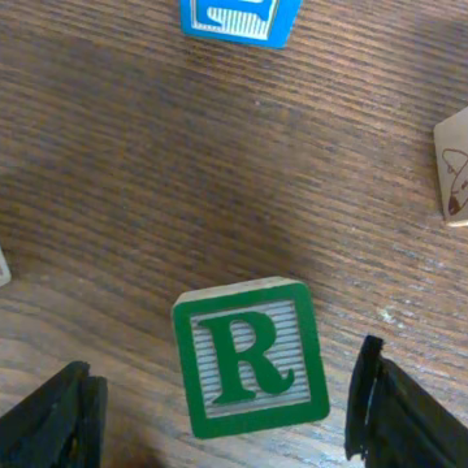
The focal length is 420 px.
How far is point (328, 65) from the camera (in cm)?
12.7
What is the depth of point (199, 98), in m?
0.13
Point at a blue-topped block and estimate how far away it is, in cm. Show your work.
Pixel: (242, 21)
Endpoints: (182, 24), (291, 24)
Size in the image = 291 - 182 = 109 px
Physical size ~ 3.1 cm
Distance = focal length * physical size / size in the image = 420 * 3.1 / 109 = 11.9 cm
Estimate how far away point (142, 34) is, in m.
0.13
